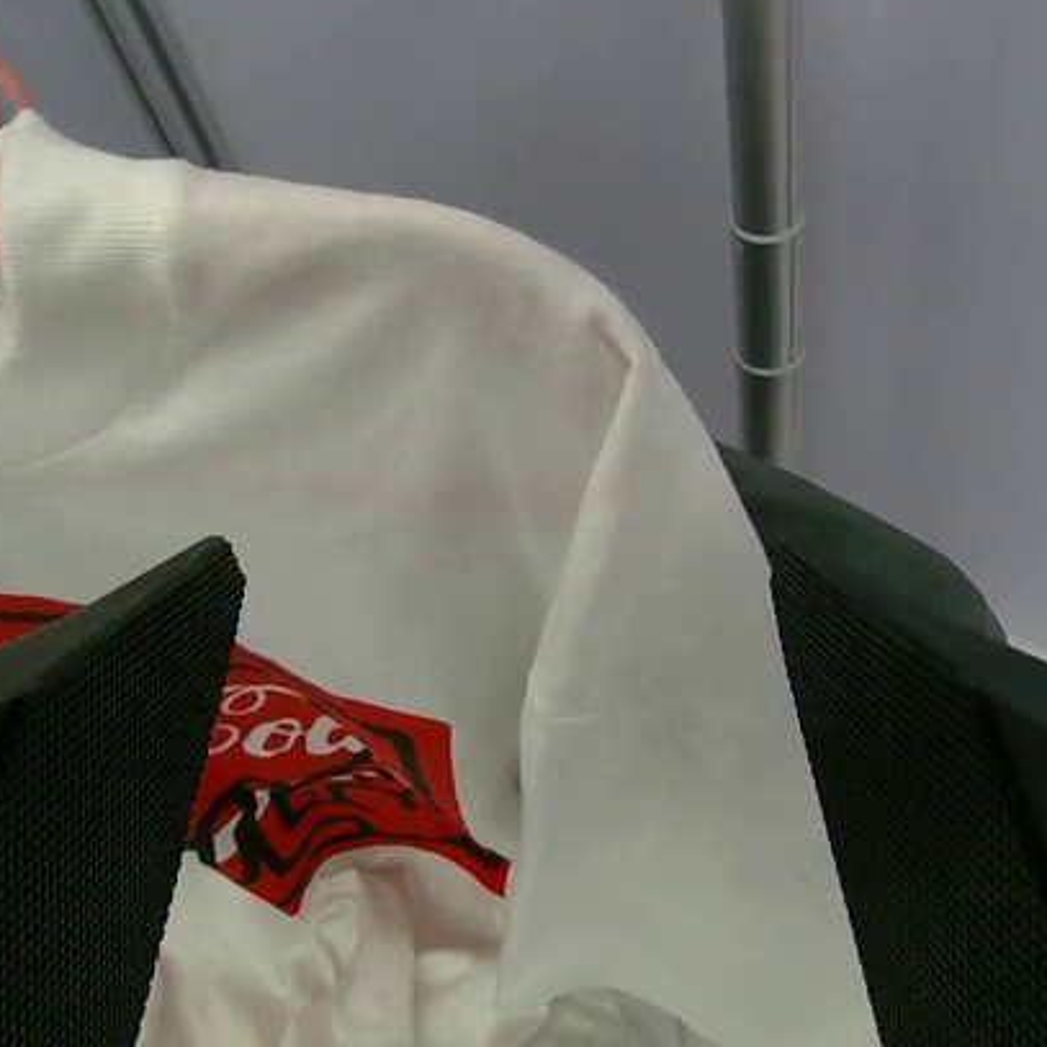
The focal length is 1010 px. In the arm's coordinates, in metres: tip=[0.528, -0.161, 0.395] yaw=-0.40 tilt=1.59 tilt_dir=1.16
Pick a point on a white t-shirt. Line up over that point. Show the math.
White t-shirt: at (502, 556)
Where the gripper would land: (610, 891)
Error right in the picture: about -0.006 m
Error up in the picture: about 0.026 m
Picture right, in the arm's axes = (cos(yaw), sin(yaw)) = (cos(-0.40), sin(-0.40)) = (0.921, -0.389)
Picture up, in the arm's axes = (-sin(yaw), cos(yaw)) = (0.389, 0.921)
Move = error right * picture right + error up * picture up = -0.006 * (0.921, -0.389) + 0.026 * (0.389, 0.921) = (0.005, 0.026) m
New position = tip + move = (0.528, -0.161) + (0.005, 0.026) = (0.533, -0.135) m
Distance to move = sqrt(0.005^2 + 0.026^2) = 0.026 m
Lined up already (within 0.02 m)? 0.026 >= 0.02, so no
